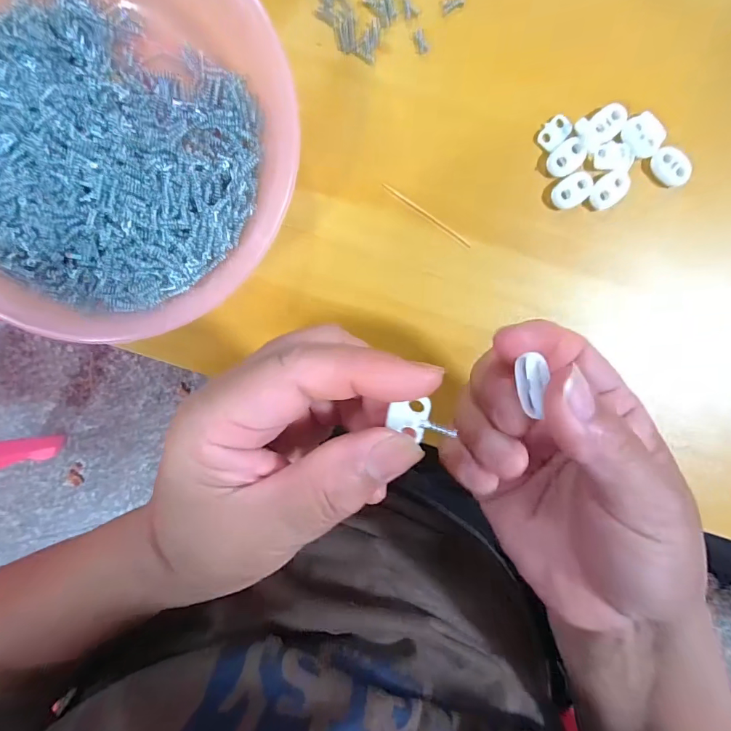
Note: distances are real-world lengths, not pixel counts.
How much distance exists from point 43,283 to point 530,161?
260mm

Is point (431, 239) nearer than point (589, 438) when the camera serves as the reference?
No

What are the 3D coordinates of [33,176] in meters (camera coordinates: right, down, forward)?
(-0.164, -0.093, 0.207)

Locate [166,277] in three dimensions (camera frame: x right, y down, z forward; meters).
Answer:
(-0.100, -0.045, 0.212)

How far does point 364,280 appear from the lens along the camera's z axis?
23.7 centimetres

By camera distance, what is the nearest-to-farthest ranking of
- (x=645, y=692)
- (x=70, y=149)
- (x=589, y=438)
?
(x=589, y=438) → (x=645, y=692) → (x=70, y=149)

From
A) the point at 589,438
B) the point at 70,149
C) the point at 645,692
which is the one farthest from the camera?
the point at 70,149

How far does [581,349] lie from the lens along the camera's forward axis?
0.506ft

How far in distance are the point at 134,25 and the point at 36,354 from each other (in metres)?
0.778

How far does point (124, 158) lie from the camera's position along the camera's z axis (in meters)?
0.211

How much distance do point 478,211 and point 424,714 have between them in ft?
0.825

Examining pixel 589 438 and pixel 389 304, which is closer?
pixel 589 438

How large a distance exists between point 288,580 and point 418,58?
0.955ft

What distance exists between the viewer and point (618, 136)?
8.87 inches

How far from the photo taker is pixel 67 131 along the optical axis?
20.5 cm

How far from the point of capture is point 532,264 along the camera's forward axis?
0.233 meters

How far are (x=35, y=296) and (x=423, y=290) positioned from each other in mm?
196

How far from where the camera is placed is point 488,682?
0.225 meters

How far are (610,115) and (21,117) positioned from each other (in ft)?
0.972

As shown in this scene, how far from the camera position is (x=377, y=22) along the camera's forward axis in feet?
0.723

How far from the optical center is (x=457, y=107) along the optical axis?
0.743 ft

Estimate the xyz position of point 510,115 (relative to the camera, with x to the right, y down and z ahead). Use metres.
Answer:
(0.079, -0.136, 0.227)
